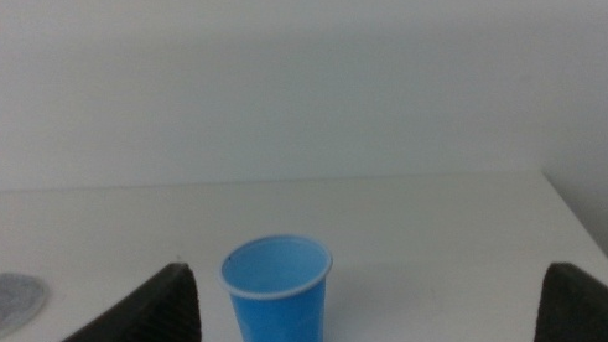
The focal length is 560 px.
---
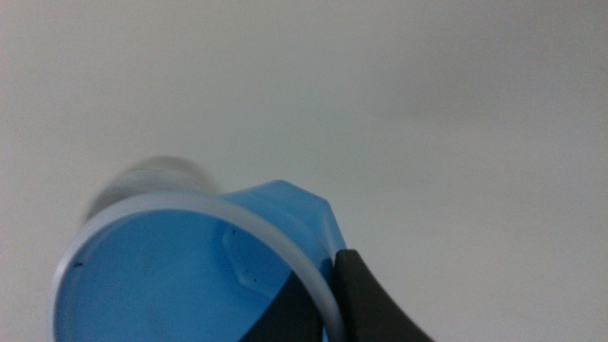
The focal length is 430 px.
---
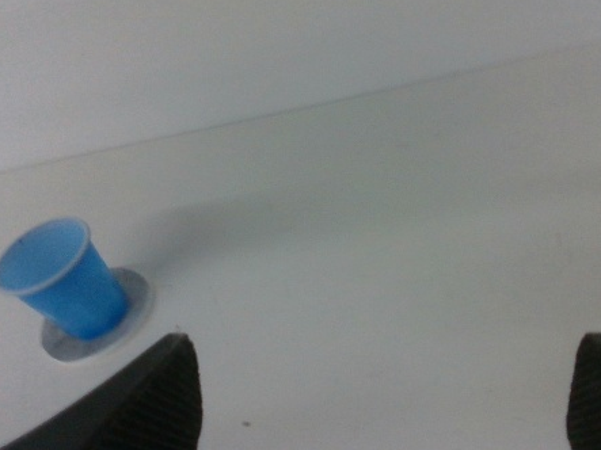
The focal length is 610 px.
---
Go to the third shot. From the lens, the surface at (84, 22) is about 579 millimetres away.
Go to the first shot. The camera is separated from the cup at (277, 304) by 335 millimetres.
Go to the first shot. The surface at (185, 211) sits 617 millimetres from the camera.
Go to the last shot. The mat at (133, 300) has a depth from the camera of 503 millimetres.
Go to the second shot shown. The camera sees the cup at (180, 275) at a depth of 157 millimetres.
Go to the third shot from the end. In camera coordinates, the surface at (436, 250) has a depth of 501 millimetres.
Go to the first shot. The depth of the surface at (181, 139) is 655 millimetres.
